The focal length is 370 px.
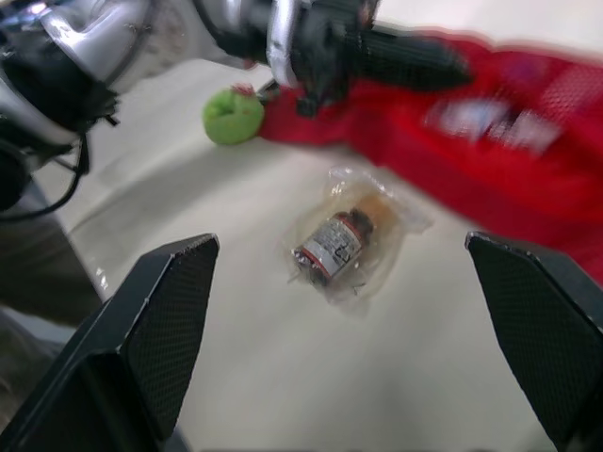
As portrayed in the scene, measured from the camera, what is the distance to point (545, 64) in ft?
0.803

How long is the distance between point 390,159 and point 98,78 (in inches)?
7.68

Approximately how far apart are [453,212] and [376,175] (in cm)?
5.7

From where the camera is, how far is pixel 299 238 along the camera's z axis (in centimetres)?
23.5

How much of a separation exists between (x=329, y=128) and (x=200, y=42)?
105 mm

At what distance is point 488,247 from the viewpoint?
0.091 meters

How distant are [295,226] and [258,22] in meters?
0.128

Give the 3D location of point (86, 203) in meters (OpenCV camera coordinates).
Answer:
(-0.199, -0.020, 0.332)

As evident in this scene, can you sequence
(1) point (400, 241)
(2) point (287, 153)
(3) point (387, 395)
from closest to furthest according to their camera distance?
(3) point (387, 395) < (1) point (400, 241) < (2) point (287, 153)

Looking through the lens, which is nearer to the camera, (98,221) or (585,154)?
(585,154)

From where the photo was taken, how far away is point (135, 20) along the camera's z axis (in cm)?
22.2

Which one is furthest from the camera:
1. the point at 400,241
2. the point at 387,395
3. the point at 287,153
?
the point at 287,153

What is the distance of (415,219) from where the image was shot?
21.9 centimetres

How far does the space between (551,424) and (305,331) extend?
0.448ft

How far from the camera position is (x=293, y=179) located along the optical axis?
0.886 feet

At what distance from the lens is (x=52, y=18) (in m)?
0.220

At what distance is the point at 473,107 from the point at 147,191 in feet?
0.863

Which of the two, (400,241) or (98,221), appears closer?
(400,241)

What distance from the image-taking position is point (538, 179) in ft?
0.656

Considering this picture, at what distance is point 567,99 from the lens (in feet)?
0.728

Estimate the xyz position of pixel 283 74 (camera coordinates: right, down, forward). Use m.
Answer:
(-0.012, -0.090, 0.219)

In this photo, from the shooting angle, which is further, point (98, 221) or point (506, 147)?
point (98, 221)

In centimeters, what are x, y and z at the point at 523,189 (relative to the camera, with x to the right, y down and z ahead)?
(12.0, -2.0, 19.8)
